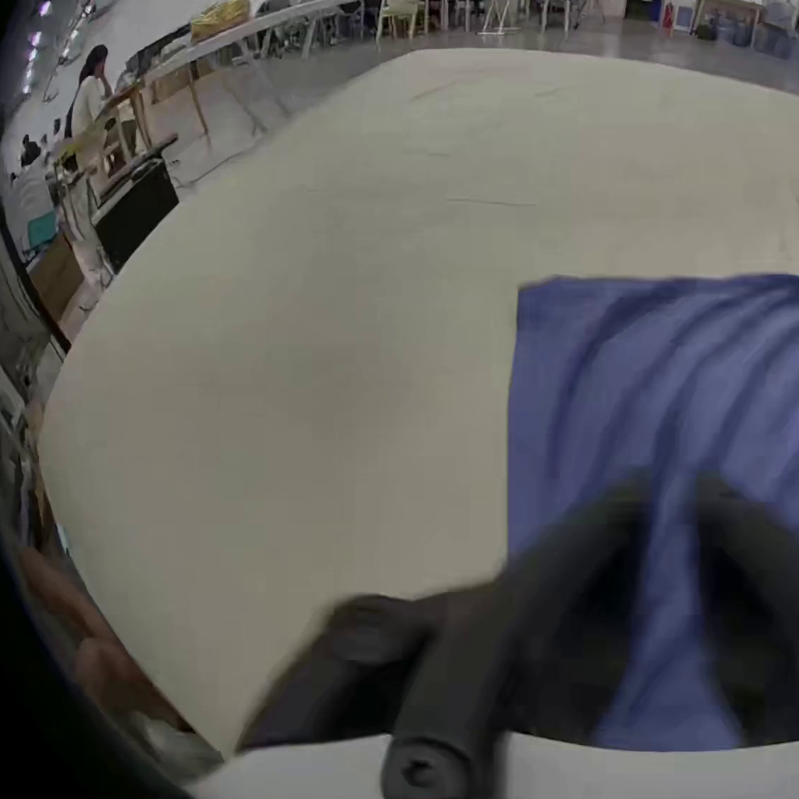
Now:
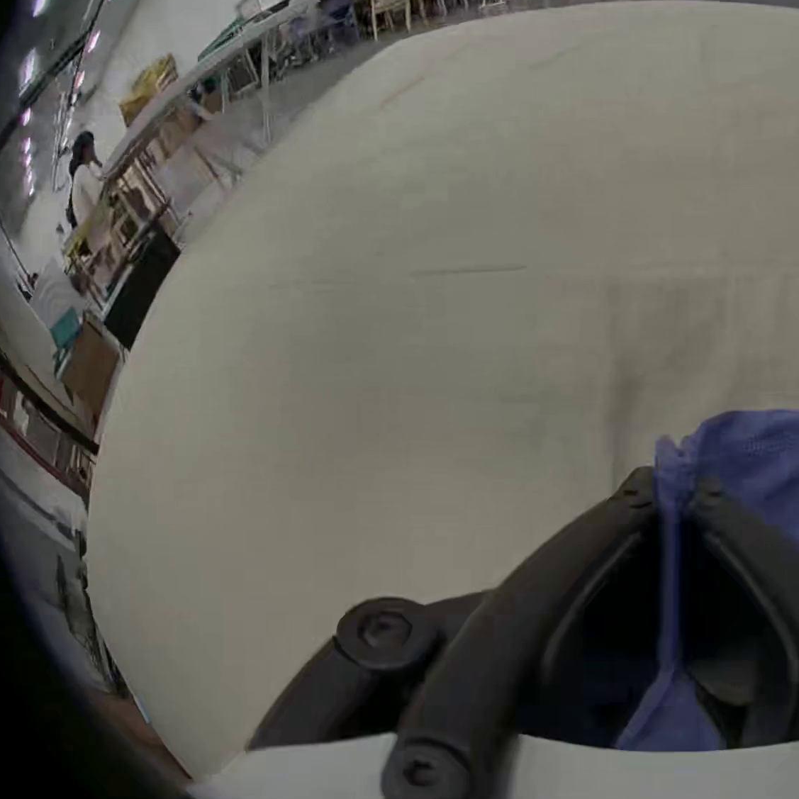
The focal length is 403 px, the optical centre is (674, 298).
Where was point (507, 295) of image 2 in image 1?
[512, 218]
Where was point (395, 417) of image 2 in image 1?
[426, 269]
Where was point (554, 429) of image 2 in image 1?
[533, 281]
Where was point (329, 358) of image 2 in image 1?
[375, 238]
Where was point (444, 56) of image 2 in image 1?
[462, 71]
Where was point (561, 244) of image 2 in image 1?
[549, 199]
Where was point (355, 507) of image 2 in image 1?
[384, 315]
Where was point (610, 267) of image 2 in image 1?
[578, 214]
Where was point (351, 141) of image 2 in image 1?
[385, 117]
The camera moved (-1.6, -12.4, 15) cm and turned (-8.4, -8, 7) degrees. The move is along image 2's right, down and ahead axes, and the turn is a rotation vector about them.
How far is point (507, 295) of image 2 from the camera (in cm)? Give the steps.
In image 1: (512, 218)
Lens distortion: too large to triangulate
Estimated depth ≈ 25.8 cm
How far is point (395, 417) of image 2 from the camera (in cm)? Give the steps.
In image 1: (426, 269)
Lens distortion: too large to triangulate
Estimated depth ≈ 20.1 cm
